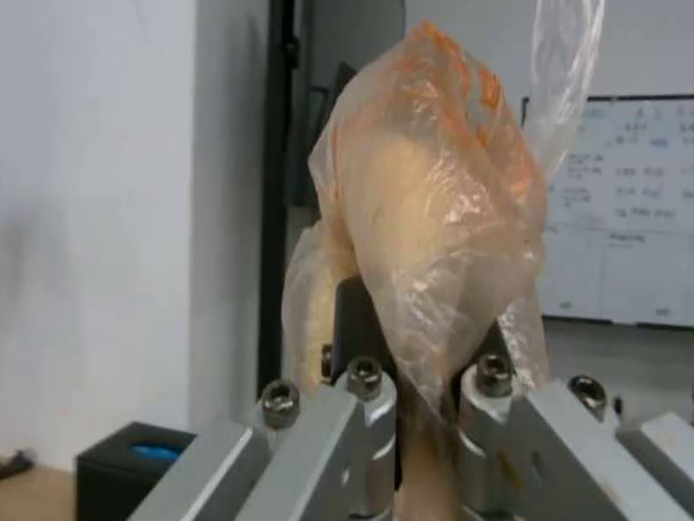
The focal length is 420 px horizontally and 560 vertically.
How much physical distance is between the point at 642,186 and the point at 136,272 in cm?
250.4

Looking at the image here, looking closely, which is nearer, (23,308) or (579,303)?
(23,308)

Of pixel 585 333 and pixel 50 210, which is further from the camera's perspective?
pixel 585 333

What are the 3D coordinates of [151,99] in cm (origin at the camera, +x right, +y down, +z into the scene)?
(-33.6, -20.8, 74.7)

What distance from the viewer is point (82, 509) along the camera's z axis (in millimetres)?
650

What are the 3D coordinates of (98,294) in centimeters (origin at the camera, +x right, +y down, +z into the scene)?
(-45.2, 4.7, 78.6)

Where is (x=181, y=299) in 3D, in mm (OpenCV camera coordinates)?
(-289, 52, 750)

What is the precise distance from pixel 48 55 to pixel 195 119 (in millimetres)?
300

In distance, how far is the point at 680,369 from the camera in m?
2.376

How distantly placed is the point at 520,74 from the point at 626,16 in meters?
0.607

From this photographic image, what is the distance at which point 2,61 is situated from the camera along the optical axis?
31.90 inches

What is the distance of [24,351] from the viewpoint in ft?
2.708

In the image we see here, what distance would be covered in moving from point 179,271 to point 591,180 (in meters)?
2.300

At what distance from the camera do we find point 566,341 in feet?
8.255

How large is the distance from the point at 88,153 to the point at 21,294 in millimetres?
250

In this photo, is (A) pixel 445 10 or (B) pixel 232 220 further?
(A) pixel 445 10

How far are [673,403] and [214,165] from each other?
2794 millimetres

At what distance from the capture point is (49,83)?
0.790 meters

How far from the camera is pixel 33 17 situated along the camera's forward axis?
79.1 centimetres

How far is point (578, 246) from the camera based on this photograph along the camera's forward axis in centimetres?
235.8

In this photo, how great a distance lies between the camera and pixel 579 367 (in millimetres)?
2499
